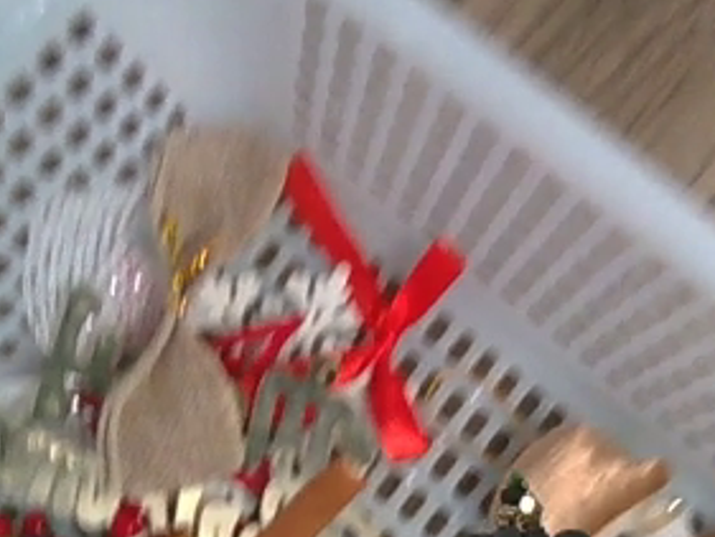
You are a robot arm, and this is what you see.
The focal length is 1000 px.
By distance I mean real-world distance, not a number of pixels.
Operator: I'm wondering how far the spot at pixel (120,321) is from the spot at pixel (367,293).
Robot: 7.3 cm.
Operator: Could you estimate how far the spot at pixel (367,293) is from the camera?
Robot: 32.0 cm.
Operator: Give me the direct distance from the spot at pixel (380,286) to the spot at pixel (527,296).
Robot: 5.0 cm.
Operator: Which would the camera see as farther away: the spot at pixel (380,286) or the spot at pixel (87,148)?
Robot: The spot at pixel (380,286).
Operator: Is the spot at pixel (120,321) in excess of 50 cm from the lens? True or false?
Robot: False.
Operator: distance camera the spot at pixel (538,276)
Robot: 28.5 cm.
